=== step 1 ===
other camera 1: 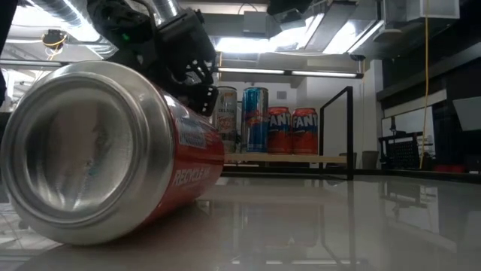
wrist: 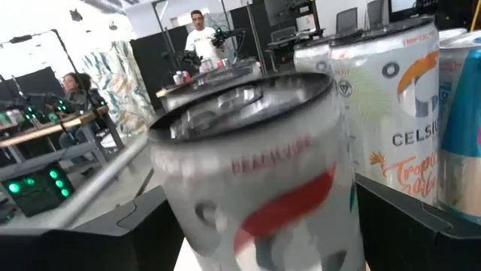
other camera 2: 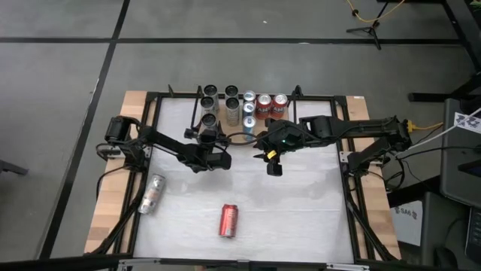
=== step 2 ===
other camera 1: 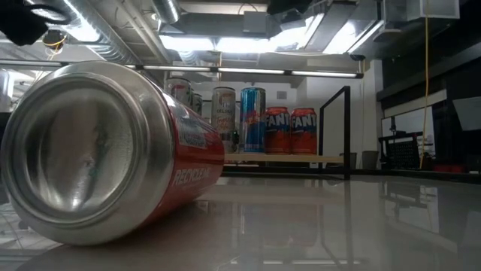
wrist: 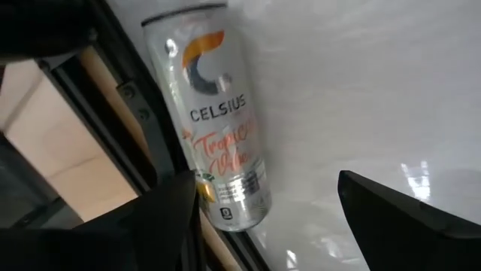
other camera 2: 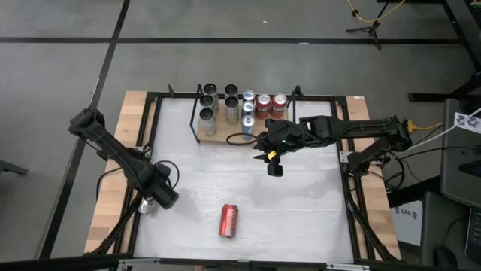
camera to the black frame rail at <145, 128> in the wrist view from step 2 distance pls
0.18 m.
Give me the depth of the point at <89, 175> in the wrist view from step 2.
0.24 m.
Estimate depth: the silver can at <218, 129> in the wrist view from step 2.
0.14 m.
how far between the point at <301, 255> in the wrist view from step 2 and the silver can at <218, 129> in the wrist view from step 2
0.18 m.
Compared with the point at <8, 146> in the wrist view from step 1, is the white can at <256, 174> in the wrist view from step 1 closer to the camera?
Yes.
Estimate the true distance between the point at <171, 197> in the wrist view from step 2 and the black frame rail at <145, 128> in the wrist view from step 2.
0.11 m.
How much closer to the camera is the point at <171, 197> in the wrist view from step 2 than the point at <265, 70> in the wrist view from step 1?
3.48 m.
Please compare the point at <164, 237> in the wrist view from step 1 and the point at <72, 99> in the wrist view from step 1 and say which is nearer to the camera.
The point at <164, 237> in the wrist view from step 1.
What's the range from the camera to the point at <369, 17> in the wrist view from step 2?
0.15 m.
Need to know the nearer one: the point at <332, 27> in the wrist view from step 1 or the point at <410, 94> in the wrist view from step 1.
The point at <410, 94> in the wrist view from step 1.
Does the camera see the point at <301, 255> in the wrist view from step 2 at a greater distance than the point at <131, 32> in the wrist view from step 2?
Yes.
